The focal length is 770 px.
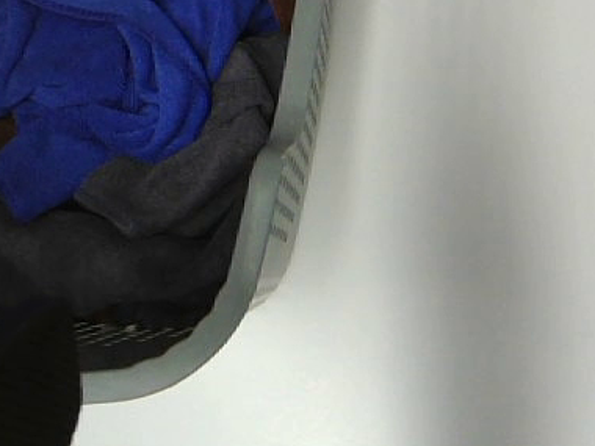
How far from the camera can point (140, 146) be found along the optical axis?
1.238 feet

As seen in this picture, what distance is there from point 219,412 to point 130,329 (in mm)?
86

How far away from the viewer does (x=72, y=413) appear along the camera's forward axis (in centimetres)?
12.4

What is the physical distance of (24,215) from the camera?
37.0 centimetres

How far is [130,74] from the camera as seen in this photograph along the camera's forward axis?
0.387m

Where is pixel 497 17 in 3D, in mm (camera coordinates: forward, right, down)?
(434, 116, -119)

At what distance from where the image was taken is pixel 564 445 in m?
0.411

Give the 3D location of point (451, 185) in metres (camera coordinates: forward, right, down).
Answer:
(0.429, 0.086, -0.021)

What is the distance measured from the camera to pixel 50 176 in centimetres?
38.0

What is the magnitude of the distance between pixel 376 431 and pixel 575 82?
0.729 ft

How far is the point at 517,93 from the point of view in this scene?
16.91 inches

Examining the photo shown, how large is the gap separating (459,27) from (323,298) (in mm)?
174

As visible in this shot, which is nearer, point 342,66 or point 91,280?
point 91,280

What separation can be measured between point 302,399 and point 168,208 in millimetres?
135

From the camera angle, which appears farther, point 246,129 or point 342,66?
point 342,66

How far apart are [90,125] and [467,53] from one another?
21.1cm

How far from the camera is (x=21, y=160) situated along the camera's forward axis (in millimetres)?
385

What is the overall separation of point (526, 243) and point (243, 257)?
0.755 feet

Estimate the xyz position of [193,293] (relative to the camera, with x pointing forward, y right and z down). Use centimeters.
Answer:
(35.8, -4.7, 3.1)

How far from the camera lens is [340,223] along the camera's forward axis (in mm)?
433
